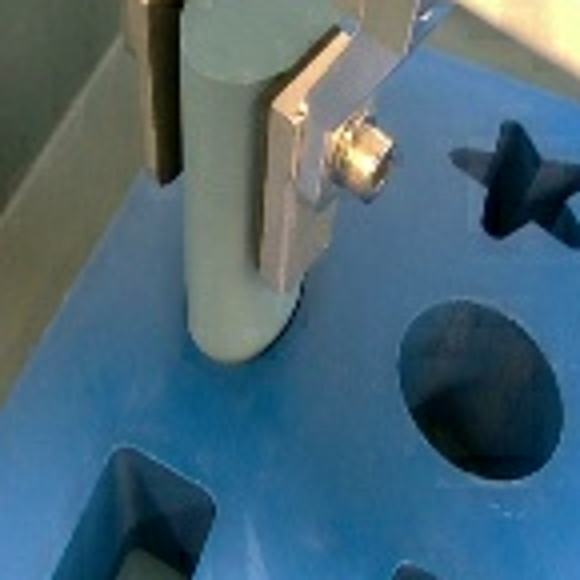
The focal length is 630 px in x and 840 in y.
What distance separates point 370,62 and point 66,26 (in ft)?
0.668

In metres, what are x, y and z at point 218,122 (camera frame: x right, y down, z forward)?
(-0.014, -0.024, 0.121)

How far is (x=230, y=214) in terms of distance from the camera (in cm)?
13.6

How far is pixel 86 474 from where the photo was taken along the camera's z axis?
146 millimetres

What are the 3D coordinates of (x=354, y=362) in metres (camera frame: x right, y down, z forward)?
(0.017, 0.015, 0.174)

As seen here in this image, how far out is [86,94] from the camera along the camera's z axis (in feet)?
0.946

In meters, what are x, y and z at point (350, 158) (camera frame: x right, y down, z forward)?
(0.010, -0.018, 0.115)

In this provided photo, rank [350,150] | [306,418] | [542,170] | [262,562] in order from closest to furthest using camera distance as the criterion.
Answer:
[350,150] < [262,562] < [306,418] < [542,170]

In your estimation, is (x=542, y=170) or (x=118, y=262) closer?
(x=118, y=262)

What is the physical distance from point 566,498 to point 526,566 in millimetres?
19

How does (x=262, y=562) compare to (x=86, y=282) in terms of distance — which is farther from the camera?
(x=86, y=282)

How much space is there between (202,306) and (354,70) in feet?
0.214

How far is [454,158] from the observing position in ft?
0.732

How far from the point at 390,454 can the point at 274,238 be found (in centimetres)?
5.6

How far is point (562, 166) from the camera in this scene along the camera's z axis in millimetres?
225

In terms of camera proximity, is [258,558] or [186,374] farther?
[186,374]

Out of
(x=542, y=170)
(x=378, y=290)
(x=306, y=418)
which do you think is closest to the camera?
(x=306, y=418)

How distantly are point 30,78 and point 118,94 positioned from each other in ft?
0.157

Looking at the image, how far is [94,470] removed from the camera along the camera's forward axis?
5.80 inches

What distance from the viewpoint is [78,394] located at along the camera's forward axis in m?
0.157

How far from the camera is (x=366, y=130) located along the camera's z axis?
115 millimetres

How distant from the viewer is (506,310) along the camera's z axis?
190 millimetres

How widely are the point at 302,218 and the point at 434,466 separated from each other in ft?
0.209
